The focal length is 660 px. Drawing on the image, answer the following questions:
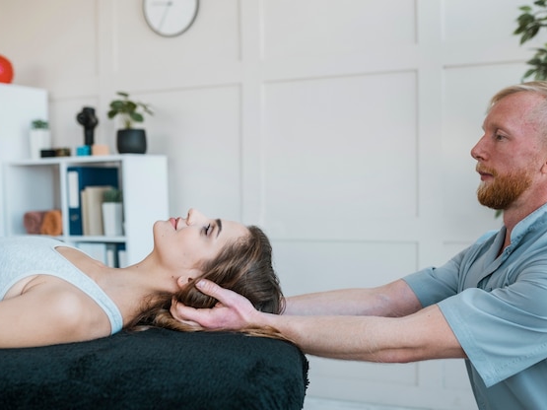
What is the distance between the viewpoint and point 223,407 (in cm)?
92

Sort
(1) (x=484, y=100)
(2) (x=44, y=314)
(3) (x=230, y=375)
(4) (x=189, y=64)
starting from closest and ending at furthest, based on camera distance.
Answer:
(3) (x=230, y=375) < (2) (x=44, y=314) < (1) (x=484, y=100) < (4) (x=189, y=64)

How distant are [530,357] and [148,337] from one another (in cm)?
75

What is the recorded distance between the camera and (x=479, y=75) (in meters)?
2.87

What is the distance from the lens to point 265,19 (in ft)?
10.7

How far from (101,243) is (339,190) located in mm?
1239

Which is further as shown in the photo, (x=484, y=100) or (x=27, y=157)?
(x=27, y=157)

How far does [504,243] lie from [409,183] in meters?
1.45

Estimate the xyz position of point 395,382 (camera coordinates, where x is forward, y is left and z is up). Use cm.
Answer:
(309, -58, -84)

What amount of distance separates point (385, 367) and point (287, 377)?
86.7 inches

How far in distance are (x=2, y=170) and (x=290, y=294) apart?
1.70 meters

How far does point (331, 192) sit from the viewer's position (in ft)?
10.4

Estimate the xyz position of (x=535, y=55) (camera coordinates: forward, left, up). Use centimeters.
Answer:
(245, -98, 56)

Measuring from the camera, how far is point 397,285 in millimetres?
1752

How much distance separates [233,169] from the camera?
11.0 ft

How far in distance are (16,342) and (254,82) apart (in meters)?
2.29

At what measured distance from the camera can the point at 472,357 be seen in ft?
4.19

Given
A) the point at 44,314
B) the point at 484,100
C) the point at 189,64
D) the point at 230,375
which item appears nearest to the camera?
the point at 230,375

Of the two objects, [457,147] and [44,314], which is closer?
[44,314]

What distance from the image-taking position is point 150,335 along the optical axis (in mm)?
1290

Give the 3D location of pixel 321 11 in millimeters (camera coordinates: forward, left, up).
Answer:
(3152, -232, 932)

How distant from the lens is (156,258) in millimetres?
1578

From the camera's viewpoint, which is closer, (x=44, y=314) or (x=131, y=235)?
(x=44, y=314)
